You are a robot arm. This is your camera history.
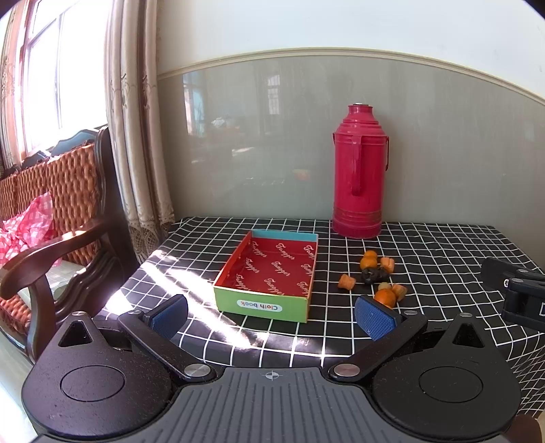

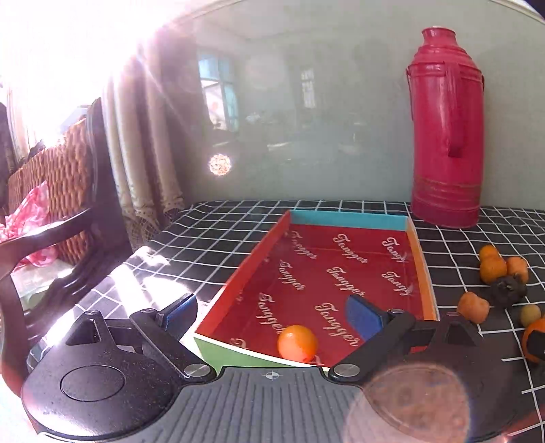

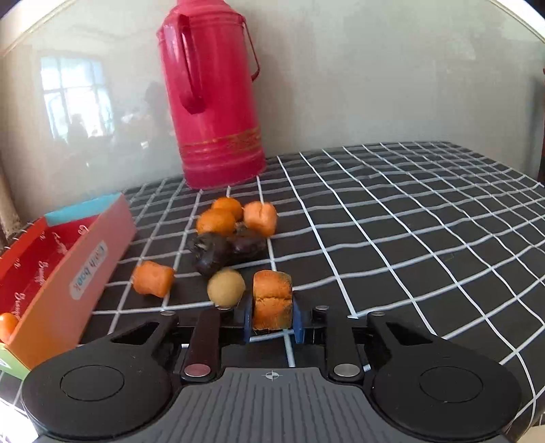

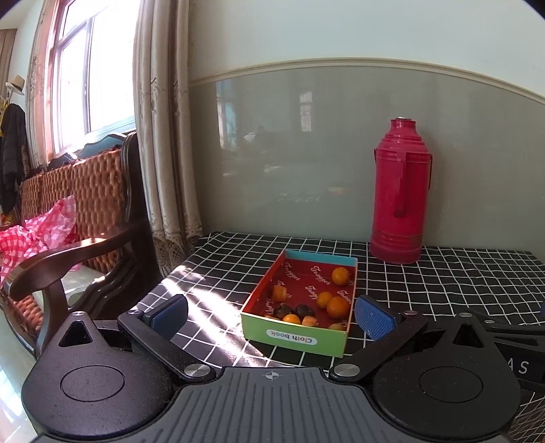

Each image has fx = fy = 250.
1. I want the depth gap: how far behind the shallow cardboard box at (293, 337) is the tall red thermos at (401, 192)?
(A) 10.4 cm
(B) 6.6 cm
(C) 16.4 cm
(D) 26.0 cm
(C) 16.4 cm
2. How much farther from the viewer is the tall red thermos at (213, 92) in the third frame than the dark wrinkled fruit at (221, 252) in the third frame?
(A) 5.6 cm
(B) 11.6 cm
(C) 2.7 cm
(B) 11.6 cm
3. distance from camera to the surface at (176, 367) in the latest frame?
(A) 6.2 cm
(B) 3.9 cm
(A) 6.2 cm
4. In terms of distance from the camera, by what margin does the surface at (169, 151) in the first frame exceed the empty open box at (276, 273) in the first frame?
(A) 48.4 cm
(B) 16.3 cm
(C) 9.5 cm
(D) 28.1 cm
(D) 28.1 cm
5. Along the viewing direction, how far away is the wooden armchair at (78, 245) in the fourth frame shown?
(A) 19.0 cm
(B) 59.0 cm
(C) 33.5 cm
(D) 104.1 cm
(B) 59.0 cm
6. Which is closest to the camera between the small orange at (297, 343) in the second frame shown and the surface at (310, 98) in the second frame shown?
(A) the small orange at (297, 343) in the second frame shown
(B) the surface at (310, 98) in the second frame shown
(A) the small orange at (297, 343) in the second frame shown
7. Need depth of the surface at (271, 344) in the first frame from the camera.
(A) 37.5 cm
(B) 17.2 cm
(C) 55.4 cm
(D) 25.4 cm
(A) 37.5 cm
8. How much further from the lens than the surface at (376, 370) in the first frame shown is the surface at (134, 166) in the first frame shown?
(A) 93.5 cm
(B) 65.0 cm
(B) 65.0 cm
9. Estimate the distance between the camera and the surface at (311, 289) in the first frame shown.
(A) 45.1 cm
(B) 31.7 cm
(A) 45.1 cm
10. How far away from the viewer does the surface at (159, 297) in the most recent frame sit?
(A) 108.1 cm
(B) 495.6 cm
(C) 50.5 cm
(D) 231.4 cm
(C) 50.5 cm
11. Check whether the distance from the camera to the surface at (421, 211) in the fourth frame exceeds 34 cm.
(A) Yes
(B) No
(A) Yes
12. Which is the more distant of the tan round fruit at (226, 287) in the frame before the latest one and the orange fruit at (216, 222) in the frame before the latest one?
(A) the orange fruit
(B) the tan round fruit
(A) the orange fruit
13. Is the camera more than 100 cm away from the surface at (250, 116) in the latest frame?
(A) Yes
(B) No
(B) No
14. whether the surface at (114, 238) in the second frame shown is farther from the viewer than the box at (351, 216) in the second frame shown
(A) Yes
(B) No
(A) Yes
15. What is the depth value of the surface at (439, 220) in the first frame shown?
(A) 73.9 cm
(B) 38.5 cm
(A) 73.9 cm
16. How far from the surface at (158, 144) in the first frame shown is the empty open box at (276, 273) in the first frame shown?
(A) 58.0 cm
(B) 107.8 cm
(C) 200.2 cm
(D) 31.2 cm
(A) 58.0 cm
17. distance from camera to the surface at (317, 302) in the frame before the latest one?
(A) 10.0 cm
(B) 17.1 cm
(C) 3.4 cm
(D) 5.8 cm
(B) 17.1 cm
